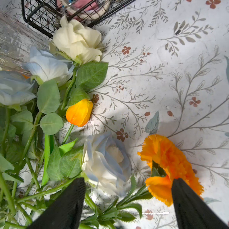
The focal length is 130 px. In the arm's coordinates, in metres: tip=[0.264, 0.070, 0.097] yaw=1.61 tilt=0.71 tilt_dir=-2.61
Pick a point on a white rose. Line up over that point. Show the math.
White rose: pixel (106, 163)
Going straight down, the gripper lands at: (150, 164)
Error right in the image ≈ -0.046 m
Error up in the image ≈ 0.001 m
Image right, in the arm's axes = (cos(yaw), sin(yaw)) = (cos(1.61), sin(1.61)) = (-0.039, 0.999)
Image up, in the arm's axes = (-sin(yaw), cos(yaw)) = (-0.999, -0.039)
Move = error right × image right + error up × image up = -0.046 × (-0.039, 0.999) + 0.001 × (-0.999, -0.039) = (0.001, -0.046) m
New position = tip + move = (0.264, 0.070) + (0.001, -0.046) = (0.265, 0.024) m
Length of the move = √(0.001² + (-0.046)²) = 0.046 m
Lined up already (within 0.02 m)? 0.046 ≥ 0.02, so no
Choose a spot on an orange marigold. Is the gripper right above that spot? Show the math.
Orange marigold: pixel (166, 156)
Going straight down, the gripper lands at: (150, 164)
Error right in the image ≈ 0.020 m
Error up in the image ≈ 0.012 m
Image right, in the arm's axes = (cos(yaw), sin(yaw)) = (cos(1.61), sin(1.61)) = (-0.039, 0.999)
Image up, in the arm's axes = (-sin(yaw), cos(yaw)) = (-0.999, -0.039)
Move = error right × image right + error up × image up = 0.020 × (-0.039, 0.999) + 0.012 × (-0.999, -0.039) = (-0.013, 0.020) m
New position = tip + move = (0.264, 0.070) + (-0.013, 0.020) = (0.251, 0.090) m
Length of the move = √((-0.013)² + 0.020²) = 0.024 m
Lined up (within 0.02 m)? 0.024 ≥ 0.02, so no
